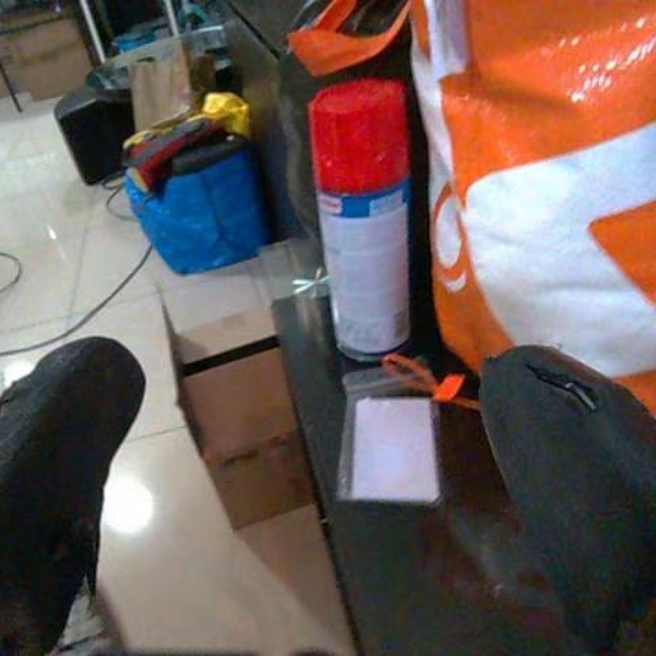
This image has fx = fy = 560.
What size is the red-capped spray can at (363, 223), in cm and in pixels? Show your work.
Physical size ~ 19.1 cm
Edge pixels: (355, 80), (372, 358)
Size in the image = sqrt((372 - 355)**2 + (358 - 80)**2) = 279 px
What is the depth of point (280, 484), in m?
0.897
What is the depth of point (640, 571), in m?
0.062
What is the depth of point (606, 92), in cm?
20.4
